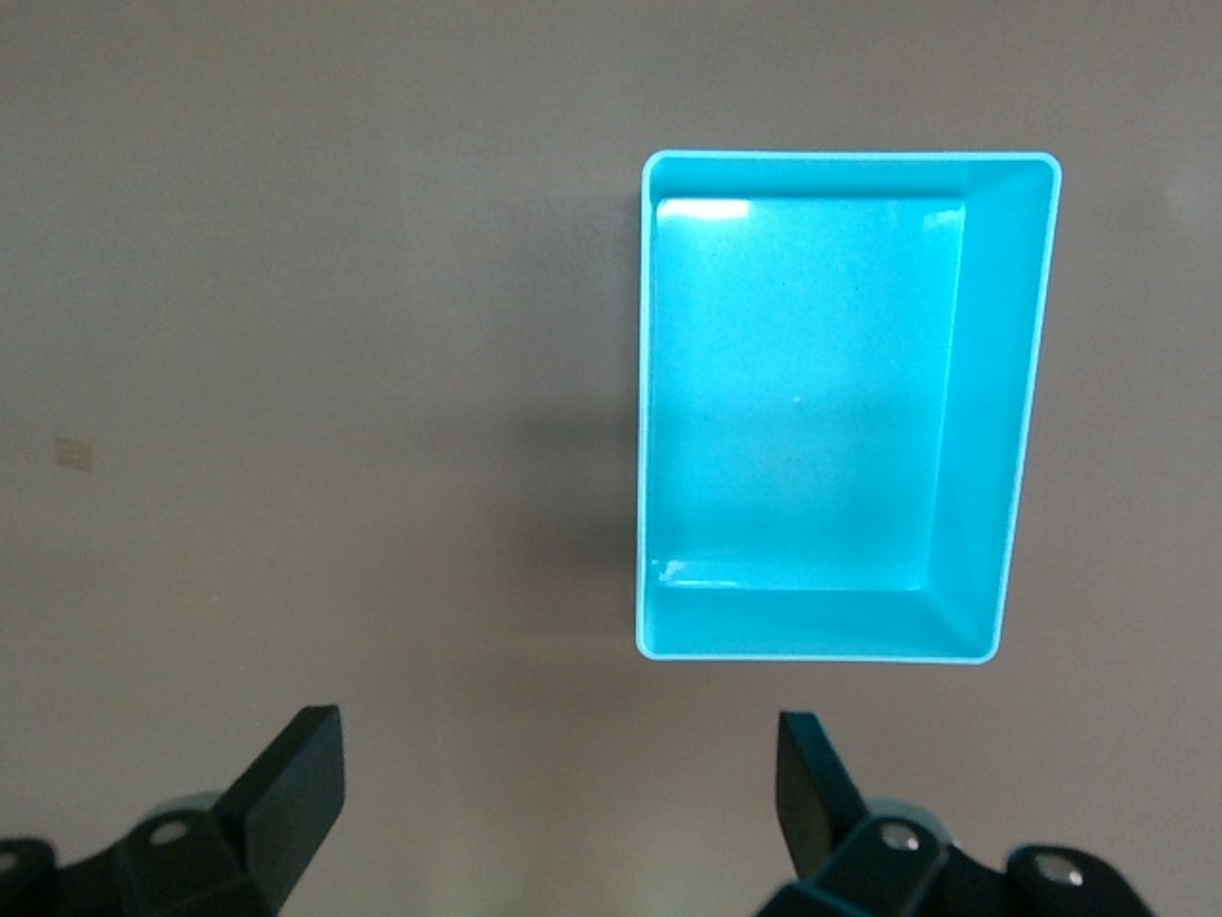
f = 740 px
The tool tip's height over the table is 40.5 centimetres.
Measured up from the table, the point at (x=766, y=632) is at 7.5 centimetres.
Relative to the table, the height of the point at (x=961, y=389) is 2.5 centimetres.
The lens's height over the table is 55.1 centimetres.
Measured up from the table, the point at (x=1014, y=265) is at 8.0 centimetres.
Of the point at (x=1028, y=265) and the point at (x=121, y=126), the point at (x=1028, y=265) is higher.
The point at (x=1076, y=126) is 0.0 centimetres above the table.
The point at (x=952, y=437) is 2.0 centimetres above the table.
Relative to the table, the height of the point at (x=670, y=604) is 3.2 centimetres.
